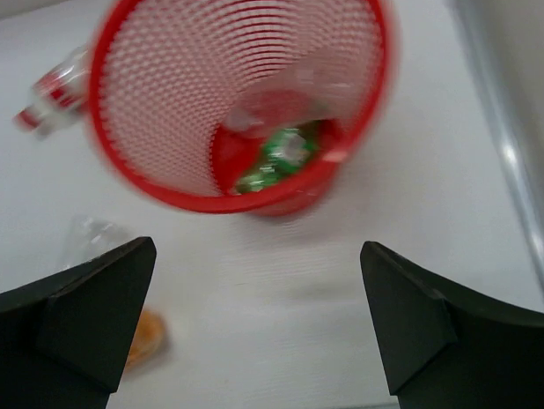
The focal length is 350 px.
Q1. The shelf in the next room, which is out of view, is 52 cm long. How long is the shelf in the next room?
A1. The shelf in the next room is 52 cm long.

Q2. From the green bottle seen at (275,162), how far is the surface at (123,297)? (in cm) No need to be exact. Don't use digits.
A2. Thirty-three centimetres

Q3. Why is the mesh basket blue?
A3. It isn't blue; it's red.

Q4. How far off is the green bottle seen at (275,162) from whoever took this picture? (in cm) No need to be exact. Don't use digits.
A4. Forty-three centimetres

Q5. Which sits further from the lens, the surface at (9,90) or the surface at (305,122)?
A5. The surface at (9,90)

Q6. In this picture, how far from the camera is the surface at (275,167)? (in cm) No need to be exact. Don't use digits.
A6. Forty-three centimetres

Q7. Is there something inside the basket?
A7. Yes, there is.

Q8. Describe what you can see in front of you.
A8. A red mesh basket sits on a white surface, with a shiny green item and some clear plastic inside it. A clear bottle with a red cap lies to the left of the basket, and something orange with clear plastic near it is partly hidden behind your left gripper finger. Both of your dark gripper fingers show at the bottom of the view.

